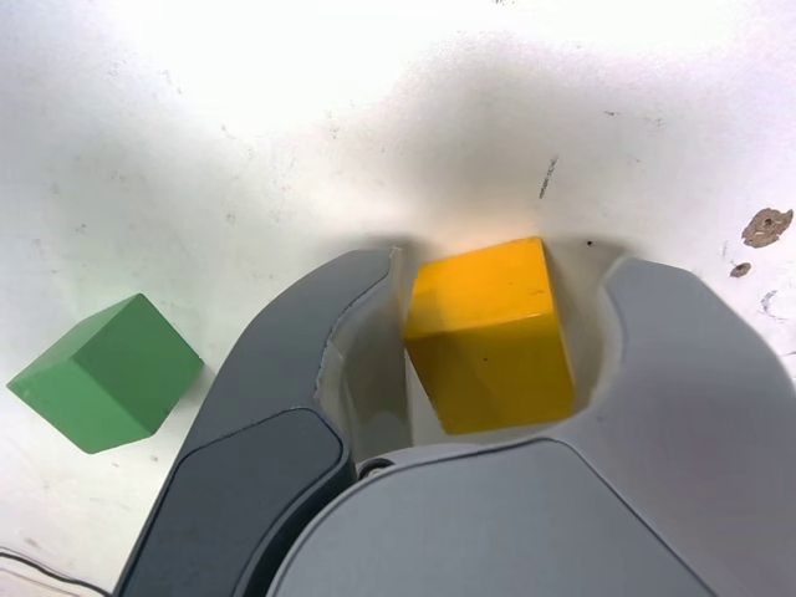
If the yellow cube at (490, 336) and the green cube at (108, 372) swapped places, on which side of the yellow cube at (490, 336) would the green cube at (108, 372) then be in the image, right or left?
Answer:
Right
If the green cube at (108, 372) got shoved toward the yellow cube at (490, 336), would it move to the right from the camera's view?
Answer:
Yes
